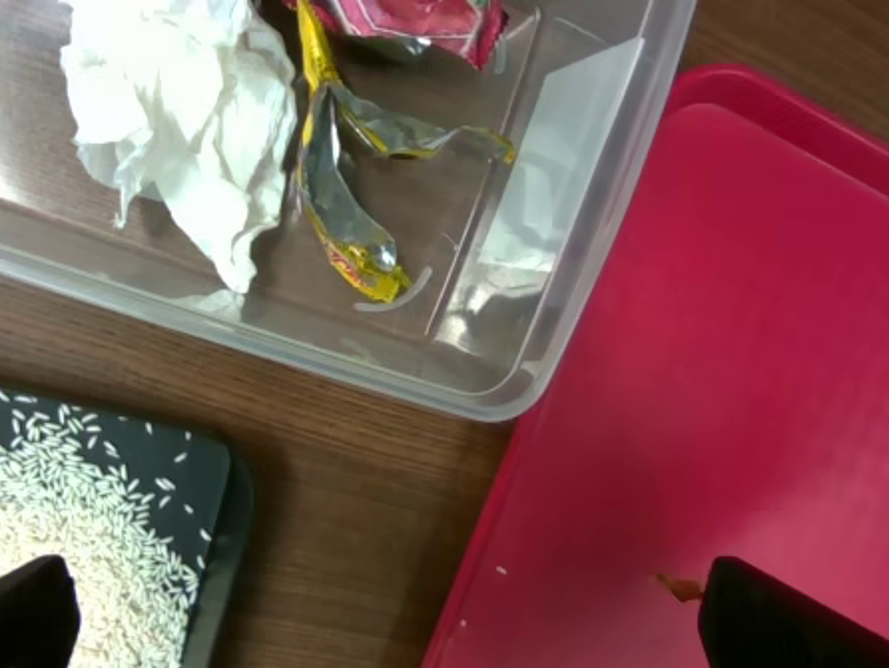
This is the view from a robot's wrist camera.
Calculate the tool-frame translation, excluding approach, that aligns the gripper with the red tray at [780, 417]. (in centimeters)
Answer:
Right: 20.4 centimeters, then down: 10.3 centimeters
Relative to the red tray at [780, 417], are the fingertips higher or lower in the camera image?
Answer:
Lower
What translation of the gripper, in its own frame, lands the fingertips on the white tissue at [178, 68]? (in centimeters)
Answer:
Left: 7.5 centimeters, then up: 6.5 centimeters, then forward: 17.7 centimeters
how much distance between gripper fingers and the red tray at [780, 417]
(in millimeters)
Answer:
317 millimeters
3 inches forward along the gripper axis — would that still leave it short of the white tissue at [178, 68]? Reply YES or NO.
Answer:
YES
